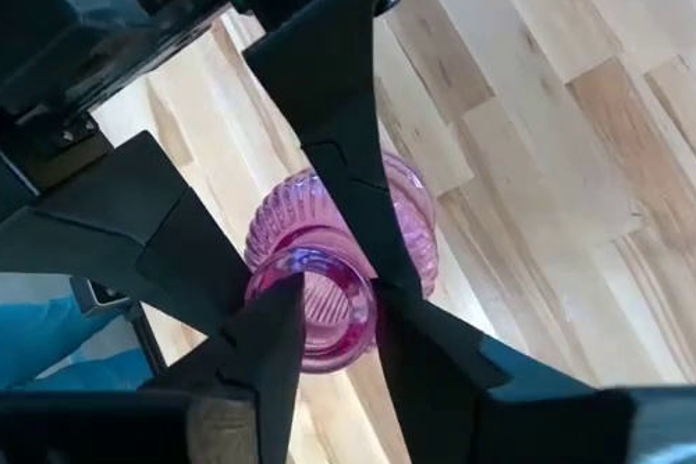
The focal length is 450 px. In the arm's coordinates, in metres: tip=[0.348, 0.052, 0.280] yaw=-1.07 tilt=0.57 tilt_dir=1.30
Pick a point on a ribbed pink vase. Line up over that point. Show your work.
Ribbed pink vase: at (299, 238)
Where the gripper would land: (346, 295)
Error right in the image ≈ -0.014 m
Error up in the image ≈ 0.014 m
Image right, in the arm's axes = (cos(yaw), sin(yaw)) = (cos(-1.07), sin(-1.07)) = (0.480, -0.877)
Image up, in the arm's axes = (-sin(yaw), cos(yaw)) = (0.877, 0.480)
Move = error right * image right + error up * image up = -0.014 * (0.480, -0.877) + 0.014 * (0.877, 0.480) = (0.006, 0.019) m
Goal = tip + move = (0.348, 0.052) + (0.006, 0.019) = (0.354, 0.071) m
Length of the move = sqrt(0.006^2 + 0.019^2) = 0.01992 m
Already lined up (within 0.02 m)? 0.01992 < 0.02, so yes
